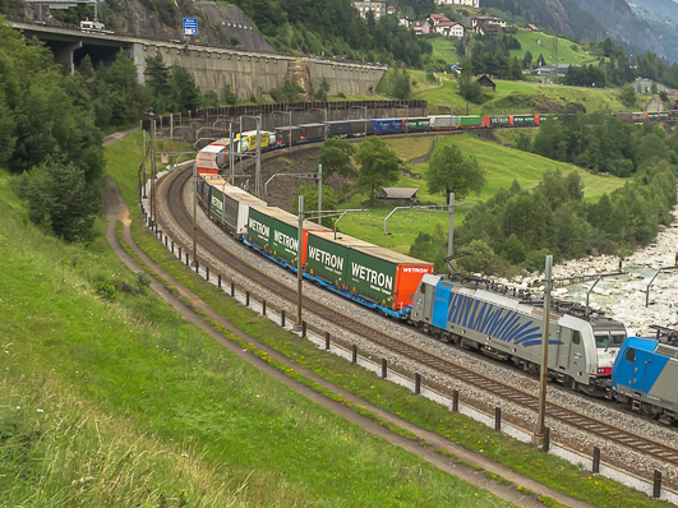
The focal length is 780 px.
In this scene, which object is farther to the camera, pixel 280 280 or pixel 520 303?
pixel 280 280

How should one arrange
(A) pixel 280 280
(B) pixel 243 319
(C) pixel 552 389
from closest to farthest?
(C) pixel 552 389, (B) pixel 243 319, (A) pixel 280 280

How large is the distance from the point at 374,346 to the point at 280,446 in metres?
21.4

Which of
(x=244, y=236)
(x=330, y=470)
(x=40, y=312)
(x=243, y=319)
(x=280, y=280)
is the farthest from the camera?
(x=244, y=236)

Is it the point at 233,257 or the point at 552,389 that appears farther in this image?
the point at 233,257

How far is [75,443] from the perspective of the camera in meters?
12.1

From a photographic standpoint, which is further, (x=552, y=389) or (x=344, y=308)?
(x=344, y=308)

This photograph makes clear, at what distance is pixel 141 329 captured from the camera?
98.8 ft

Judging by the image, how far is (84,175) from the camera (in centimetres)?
6919

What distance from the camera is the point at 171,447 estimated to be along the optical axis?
16733 mm

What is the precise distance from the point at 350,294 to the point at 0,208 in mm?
21198

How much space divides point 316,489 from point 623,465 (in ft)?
45.3

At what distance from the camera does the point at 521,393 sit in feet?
116

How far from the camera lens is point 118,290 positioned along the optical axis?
40.7 meters

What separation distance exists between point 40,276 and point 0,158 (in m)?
33.5

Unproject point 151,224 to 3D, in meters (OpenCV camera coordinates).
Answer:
(-16.37, -2.65, 73.25)

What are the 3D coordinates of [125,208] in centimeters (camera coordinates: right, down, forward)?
(-2051, -443, 8111)

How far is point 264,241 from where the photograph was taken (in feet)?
215

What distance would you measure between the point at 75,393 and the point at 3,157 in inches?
1862

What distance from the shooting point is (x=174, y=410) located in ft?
71.9

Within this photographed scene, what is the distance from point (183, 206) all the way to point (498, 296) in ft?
159

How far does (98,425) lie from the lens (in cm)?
1447

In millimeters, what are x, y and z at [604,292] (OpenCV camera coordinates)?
(24987, 3698, 71003)
